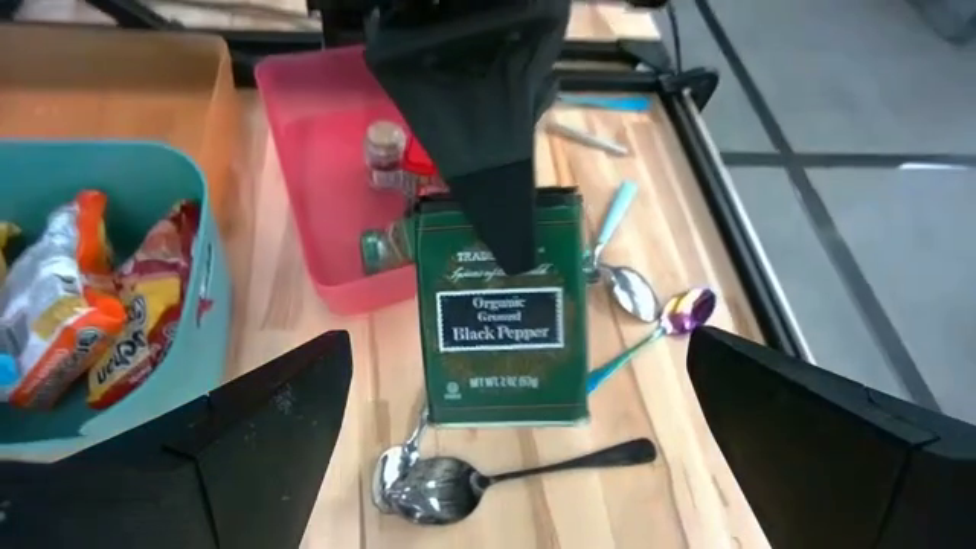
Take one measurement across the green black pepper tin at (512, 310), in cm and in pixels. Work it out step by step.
True size ≈ 5.5 cm
Edges: (420, 319), (585, 303)
Size in the image = sqrt((585 - 420)^2 + (319 - 303)^2) = 166 px
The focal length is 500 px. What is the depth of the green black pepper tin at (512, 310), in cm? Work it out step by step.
Depth = focal length * true size / size in the image = 500 * 5.5 / 166 = 16.6 cm
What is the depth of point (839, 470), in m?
0.072
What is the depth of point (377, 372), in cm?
38.9
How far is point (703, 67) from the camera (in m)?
0.575
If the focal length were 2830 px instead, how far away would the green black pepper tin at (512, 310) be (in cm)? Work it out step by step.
Depth = focal length * true size / size in the image = 2830 * 5.5 / 166 = 93.8 cm
